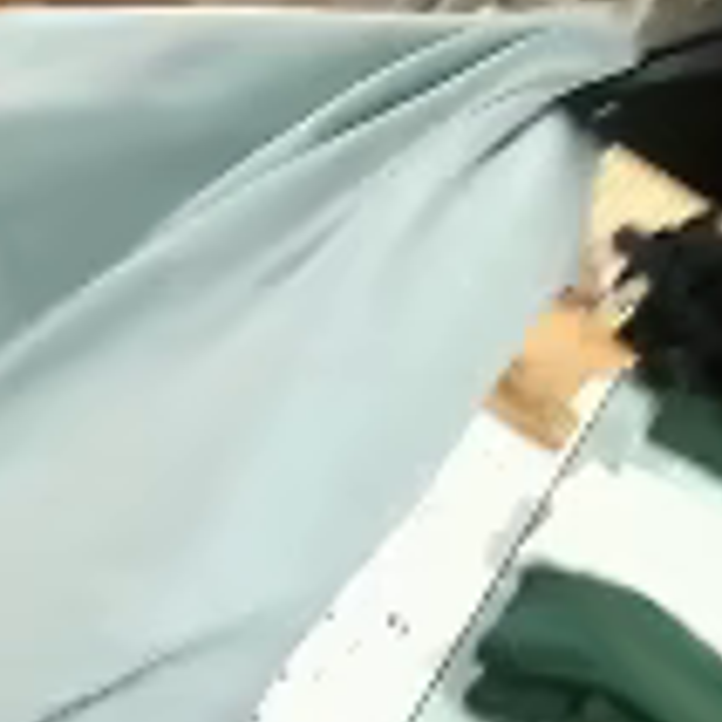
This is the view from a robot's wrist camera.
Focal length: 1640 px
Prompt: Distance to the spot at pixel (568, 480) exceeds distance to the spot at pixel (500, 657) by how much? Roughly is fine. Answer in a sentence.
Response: How much farther the spot at pixel (568, 480) is than the spot at pixel (500, 657) from the camera: 33 cm.

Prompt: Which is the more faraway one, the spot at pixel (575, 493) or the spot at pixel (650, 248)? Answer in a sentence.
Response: Of the spot at pixel (575, 493) and the spot at pixel (650, 248), the one farther from the camera is the spot at pixel (650, 248).

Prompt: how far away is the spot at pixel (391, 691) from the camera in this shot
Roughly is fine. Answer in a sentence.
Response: Looking through the camera, the spot at pixel (391, 691) is about 117 cm away.

